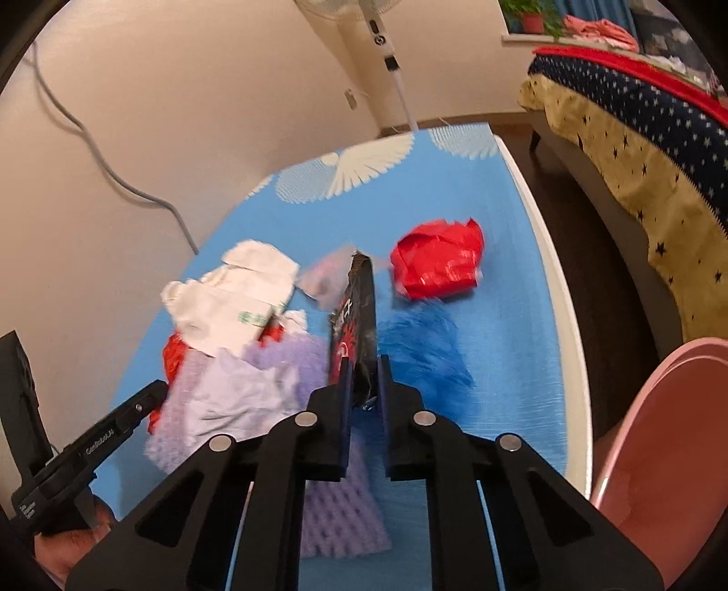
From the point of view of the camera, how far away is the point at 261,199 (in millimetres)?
452

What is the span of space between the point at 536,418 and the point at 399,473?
9.9 cm

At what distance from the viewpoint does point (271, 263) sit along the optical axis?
9.73 inches

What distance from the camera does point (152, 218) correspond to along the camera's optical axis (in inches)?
12.37

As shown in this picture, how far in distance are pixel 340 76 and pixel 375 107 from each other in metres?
0.336

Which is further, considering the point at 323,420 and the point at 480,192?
the point at 480,192

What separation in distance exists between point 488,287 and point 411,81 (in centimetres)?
134.1

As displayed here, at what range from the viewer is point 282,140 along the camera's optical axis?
597 millimetres

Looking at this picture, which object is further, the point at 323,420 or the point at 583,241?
the point at 583,241

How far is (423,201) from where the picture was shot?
27.8 cm

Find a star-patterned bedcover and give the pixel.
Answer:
[637,136]

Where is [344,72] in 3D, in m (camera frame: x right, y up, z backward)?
(-0.085, 0.976, -0.912)

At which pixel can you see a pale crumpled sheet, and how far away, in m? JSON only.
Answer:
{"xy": [237, 395], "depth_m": 0.141}

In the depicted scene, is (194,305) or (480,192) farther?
(480,192)

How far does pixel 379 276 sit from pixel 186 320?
166mm

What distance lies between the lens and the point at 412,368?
145mm

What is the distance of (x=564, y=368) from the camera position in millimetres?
126

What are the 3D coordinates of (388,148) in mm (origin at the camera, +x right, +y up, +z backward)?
(39, 238, -399)

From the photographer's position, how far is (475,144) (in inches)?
12.51

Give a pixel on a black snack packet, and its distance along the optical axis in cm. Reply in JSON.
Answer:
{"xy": [357, 328], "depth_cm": 13.1}
